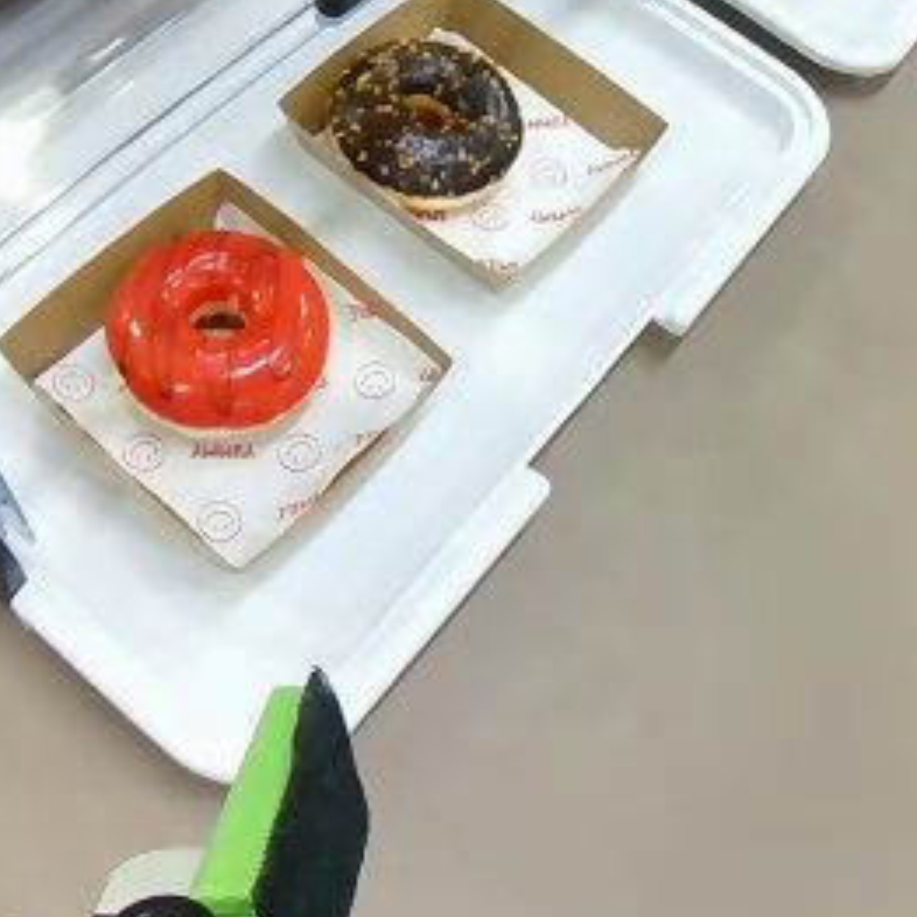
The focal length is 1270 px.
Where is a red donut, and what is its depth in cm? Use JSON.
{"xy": [218, 323], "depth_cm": 51.2}
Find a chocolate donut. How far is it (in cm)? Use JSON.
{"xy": [421, 117], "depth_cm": 59.2}
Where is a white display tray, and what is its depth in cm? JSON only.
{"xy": [180, 638], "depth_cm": 45.9}
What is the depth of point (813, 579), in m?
0.547
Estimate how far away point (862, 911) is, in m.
0.473
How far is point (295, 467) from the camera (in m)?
0.505
